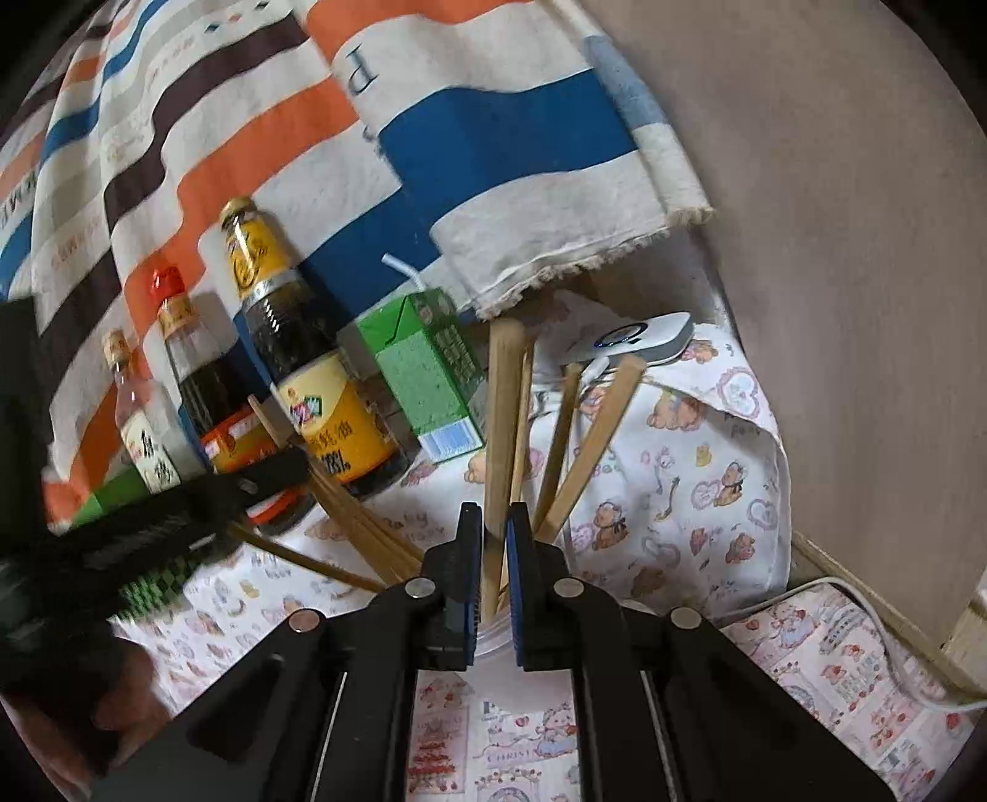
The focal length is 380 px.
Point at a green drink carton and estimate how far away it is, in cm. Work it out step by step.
Pixel: (416, 340)
Edge pixels: (397, 298), (472, 450)
Apparent size = √((472 - 397)² + (450 - 298)²) = 169 px
Physical size ≈ 10.6 cm
Distance from the camera = focal length · physical size / apparent size = 380 · 10.6 / 169 = 23.8 cm
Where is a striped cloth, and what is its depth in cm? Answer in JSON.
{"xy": [485, 143], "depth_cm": 14.8}
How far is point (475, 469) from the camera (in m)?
0.23
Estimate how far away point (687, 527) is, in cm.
25.3
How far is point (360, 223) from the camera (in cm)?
24.7
